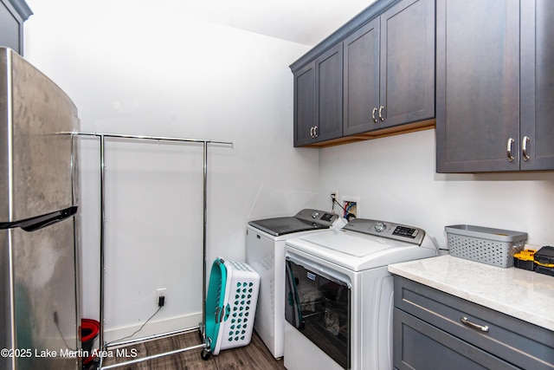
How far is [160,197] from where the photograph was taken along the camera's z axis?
7.68ft

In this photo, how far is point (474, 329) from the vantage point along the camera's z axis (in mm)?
1075

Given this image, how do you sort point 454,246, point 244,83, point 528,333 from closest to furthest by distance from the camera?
point 528,333 → point 454,246 → point 244,83

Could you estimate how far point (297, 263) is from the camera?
1842mm

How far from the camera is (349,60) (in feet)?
6.82

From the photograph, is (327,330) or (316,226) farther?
(316,226)

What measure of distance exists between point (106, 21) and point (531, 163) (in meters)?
2.78

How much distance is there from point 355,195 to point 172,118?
5.56ft

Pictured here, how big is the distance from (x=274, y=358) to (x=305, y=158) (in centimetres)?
180

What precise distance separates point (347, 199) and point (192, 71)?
1.76 metres

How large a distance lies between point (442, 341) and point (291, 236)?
1.13 m

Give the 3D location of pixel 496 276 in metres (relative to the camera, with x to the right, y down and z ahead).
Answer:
(0.97, 0.41, 1.26)

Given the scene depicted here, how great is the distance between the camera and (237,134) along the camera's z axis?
8.59 feet

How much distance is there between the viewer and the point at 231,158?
259 cm

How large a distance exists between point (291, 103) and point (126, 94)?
147cm

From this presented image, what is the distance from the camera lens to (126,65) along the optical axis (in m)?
2.23

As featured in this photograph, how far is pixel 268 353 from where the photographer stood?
2145 mm

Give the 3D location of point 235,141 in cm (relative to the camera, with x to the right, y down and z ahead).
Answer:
(-38, -40, 261)

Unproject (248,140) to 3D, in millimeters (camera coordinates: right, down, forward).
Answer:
(-272, -414, 2668)

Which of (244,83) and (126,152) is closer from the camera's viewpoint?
(126,152)

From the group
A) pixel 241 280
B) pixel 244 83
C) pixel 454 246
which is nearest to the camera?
pixel 454 246

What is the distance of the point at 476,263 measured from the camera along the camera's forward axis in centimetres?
145

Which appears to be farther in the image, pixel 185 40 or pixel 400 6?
pixel 185 40
